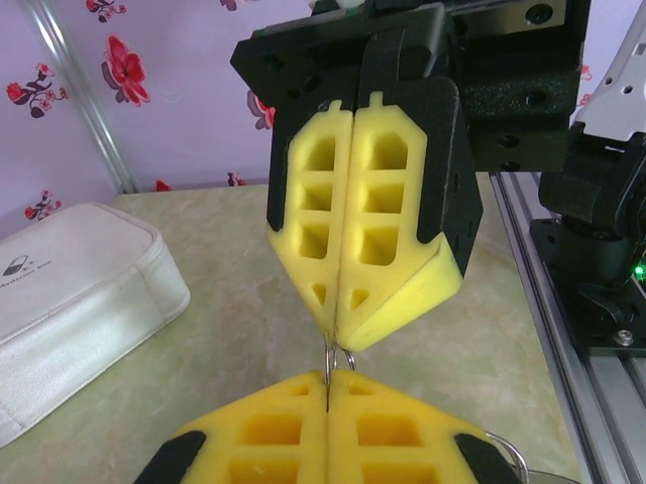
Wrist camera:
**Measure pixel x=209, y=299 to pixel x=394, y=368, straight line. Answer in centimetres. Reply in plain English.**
The distance of pixel x=209, y=299 from pixel x=394, y=368 is about 24.1cm.

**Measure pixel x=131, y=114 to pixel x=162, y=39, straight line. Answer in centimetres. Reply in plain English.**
The distance of pixel x=131, y=114 from pixel x=162, y=39 is about 16.4cm.

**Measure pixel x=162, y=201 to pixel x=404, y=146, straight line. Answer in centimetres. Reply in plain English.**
The distance of pixel x=162, y=201 from pixel x=404, y=146 is about 72.5cm.

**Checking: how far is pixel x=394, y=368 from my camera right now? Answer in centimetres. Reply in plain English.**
The depth of pixel x=394, y=368 is 35.4cm.

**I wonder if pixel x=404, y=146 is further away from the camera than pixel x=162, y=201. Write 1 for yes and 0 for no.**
0

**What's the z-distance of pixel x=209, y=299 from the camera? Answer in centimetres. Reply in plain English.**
Looking through the camera, pixel x=209, y=299 is about 47.9cm away.

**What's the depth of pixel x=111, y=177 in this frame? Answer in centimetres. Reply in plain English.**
The depth of pixel x=111, y=177 is 82.2cm.

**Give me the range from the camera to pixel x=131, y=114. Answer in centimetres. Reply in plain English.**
The photo places pixel x=131, y=114 at a depth of 76.0cm.

